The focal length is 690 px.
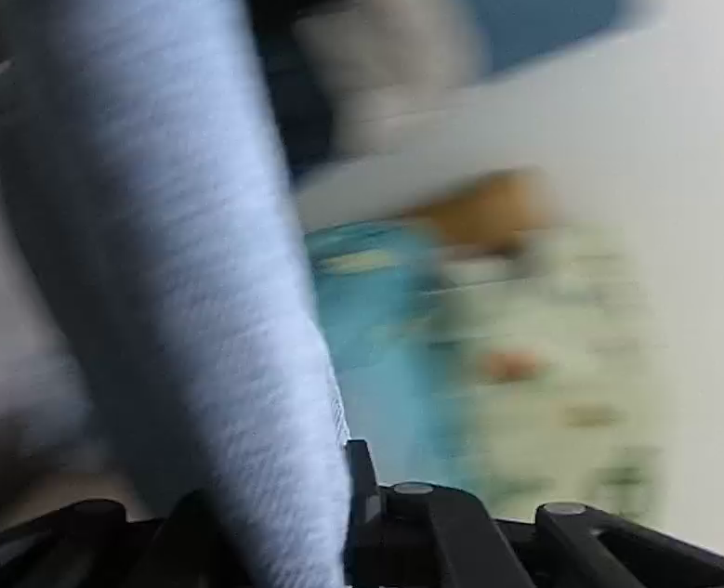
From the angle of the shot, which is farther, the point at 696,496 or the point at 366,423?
the point at 696,496

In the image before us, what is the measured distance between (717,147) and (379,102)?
76.2 cm

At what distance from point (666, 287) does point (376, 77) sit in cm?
78.7

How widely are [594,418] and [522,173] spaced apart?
1.822 ft

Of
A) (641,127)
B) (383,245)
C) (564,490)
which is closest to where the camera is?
(564,490)

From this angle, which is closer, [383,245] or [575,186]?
[383,245]

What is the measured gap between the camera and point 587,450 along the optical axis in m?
0.816

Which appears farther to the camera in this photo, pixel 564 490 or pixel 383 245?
pixel 383 245

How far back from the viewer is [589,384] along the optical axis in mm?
850

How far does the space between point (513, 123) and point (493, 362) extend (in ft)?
2.104

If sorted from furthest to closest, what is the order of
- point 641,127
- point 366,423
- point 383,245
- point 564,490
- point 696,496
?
point 696,496
point 641,127
point 383,245
point 564,490
point 366,423

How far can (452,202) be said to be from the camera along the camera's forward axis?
1190mm

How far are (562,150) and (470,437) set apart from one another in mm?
697

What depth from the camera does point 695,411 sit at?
1.324 m

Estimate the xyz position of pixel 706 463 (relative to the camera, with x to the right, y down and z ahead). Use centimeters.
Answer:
(75.7, 36.7, 135.1)

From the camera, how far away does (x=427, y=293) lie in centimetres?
76.5

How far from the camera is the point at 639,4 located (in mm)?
1129

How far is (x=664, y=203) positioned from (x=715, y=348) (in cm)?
32.2

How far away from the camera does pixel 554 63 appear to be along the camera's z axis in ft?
3.895

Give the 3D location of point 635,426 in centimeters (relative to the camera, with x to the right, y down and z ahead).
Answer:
(39.1, 18.8, 92.3)

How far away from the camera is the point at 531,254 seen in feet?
2.857

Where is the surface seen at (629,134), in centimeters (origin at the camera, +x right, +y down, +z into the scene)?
(49.9, -29.5, 119.9)

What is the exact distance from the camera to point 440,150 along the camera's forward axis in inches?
49.72
